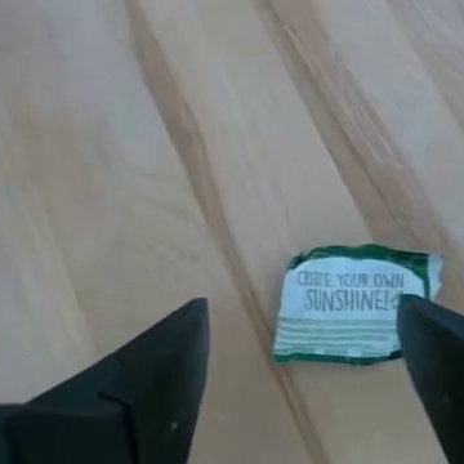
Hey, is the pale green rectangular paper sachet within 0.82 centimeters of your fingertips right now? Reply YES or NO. NO
